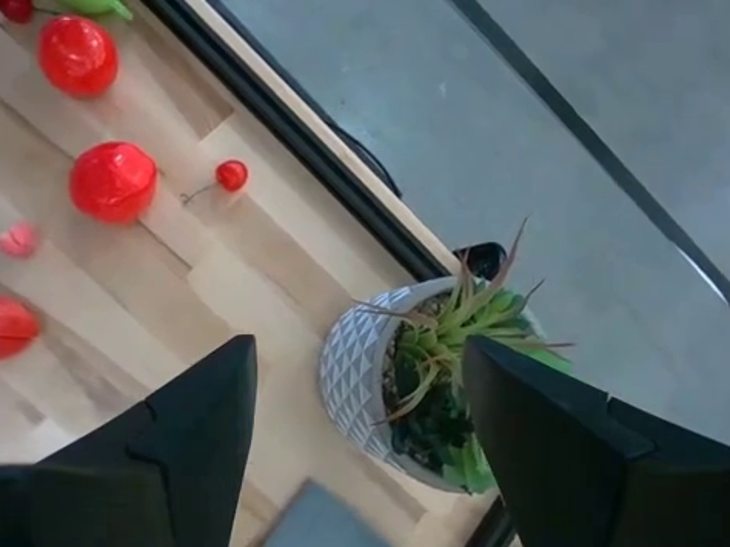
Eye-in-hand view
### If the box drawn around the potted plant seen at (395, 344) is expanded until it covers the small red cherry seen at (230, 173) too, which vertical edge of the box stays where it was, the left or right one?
right

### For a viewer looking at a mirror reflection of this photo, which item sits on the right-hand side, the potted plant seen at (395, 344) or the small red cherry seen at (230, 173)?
the small red cherry

